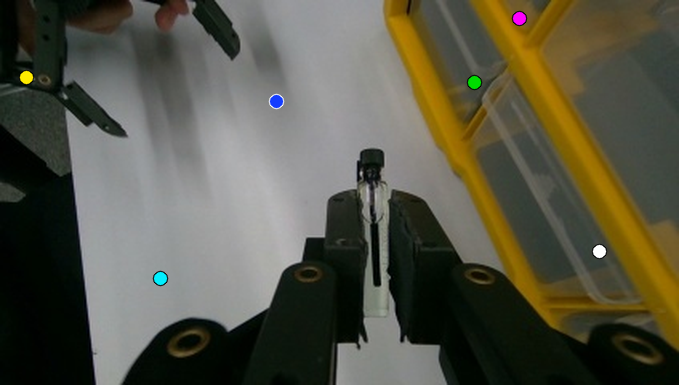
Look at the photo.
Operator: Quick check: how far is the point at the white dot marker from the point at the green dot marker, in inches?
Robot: Approx. 4.7 inches.
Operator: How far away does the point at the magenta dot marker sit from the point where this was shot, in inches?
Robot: Approx. 6.5 inches.
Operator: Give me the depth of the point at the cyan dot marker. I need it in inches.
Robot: Approx. 10.0 inches.
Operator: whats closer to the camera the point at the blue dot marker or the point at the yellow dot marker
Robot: The point at the yellow dot marker.
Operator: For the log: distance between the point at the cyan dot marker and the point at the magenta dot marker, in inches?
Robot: Approx. 10.9 inches.
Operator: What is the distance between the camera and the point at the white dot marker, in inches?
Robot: Approx. 6.1 inches.
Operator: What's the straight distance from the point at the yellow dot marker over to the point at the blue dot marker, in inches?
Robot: Approx. 6.3 inches.
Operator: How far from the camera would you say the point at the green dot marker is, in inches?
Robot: Approx. 8.6 inches.
